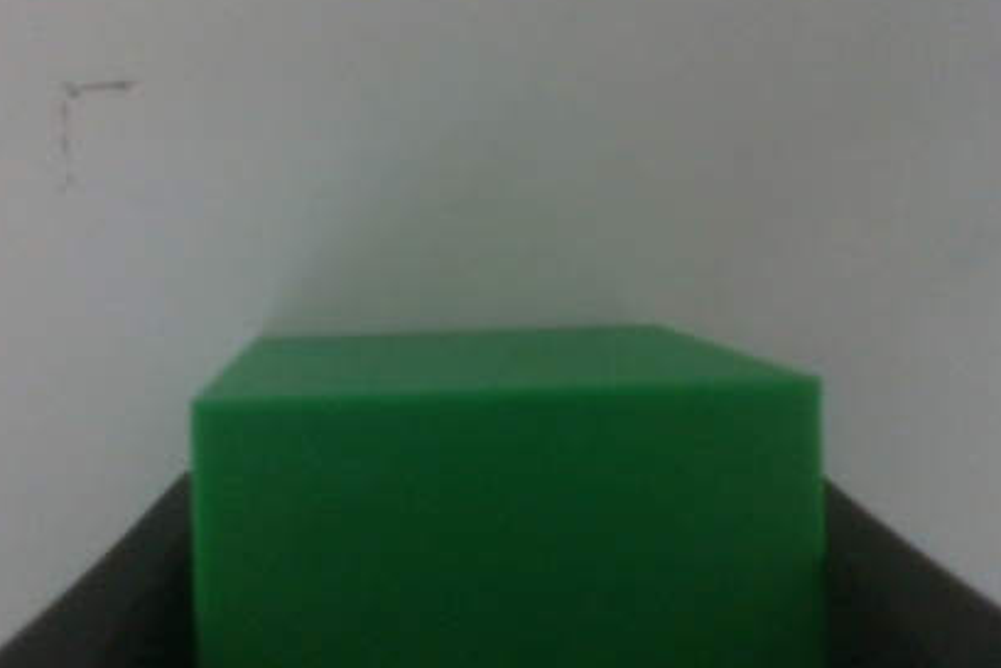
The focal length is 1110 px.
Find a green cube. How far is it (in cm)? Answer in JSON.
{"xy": [511, 509], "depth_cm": 9.0}
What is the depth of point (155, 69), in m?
0.137
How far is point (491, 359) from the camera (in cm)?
11.1
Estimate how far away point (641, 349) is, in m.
0.115
